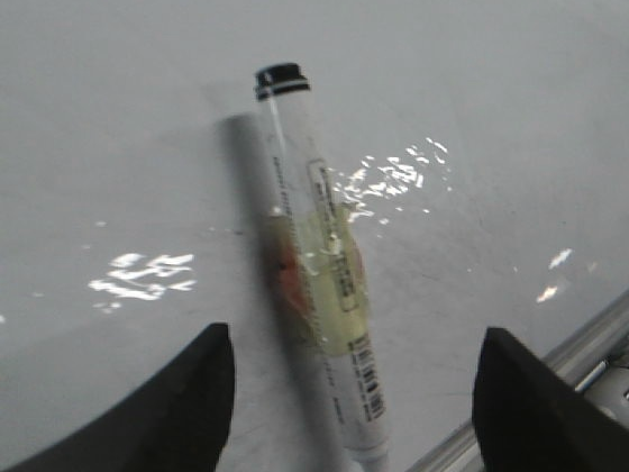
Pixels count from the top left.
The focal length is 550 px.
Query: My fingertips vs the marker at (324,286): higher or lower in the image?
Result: lower
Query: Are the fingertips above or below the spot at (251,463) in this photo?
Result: above
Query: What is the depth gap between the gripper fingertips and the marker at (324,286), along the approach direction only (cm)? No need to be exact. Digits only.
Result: 4
